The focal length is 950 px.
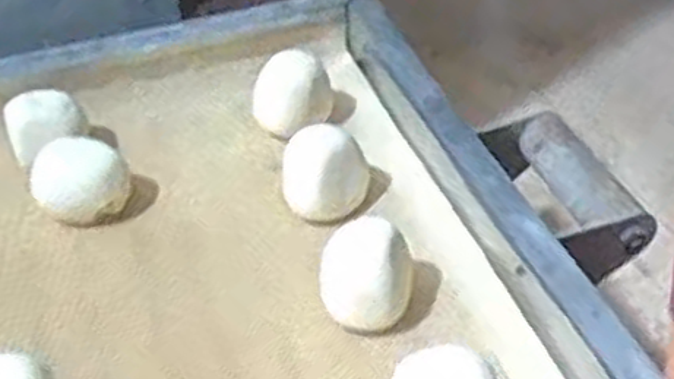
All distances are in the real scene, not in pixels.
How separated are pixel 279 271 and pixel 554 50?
2.513ft

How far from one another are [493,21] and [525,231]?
0.770 metres

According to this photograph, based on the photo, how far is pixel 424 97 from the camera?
1.962 feet

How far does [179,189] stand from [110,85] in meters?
0.090

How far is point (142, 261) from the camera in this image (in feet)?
1.848

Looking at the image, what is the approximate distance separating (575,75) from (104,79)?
73.5 cm

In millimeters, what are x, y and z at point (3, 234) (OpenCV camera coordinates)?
(-197, 27, 561)

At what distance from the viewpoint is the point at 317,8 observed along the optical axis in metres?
0.673

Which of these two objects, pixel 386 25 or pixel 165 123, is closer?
pixel 165 123

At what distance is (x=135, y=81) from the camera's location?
0.635 metres

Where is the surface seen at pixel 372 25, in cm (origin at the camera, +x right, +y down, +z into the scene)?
(2.5, -11.7, 68.9)

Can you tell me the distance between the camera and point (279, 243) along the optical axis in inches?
22.45

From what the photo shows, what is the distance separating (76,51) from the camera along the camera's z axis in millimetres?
624

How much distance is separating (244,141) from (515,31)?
0.692 m

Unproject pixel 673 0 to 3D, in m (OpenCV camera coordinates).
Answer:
(0.431, -0.241, 1.244)

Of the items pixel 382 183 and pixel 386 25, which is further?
pixel 386 25

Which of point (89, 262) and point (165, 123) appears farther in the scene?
point (165, 123)

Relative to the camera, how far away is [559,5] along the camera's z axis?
4.059 ft

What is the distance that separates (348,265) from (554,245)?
0.106 meters

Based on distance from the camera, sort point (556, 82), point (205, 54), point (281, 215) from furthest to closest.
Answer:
point (556, 82) > point (205, 54) > point (281, 215)

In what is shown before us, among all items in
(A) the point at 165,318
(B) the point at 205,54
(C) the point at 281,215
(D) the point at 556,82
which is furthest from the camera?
(D) the point at 556,82

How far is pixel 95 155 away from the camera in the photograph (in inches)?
22.55

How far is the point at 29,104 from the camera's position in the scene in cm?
57.7
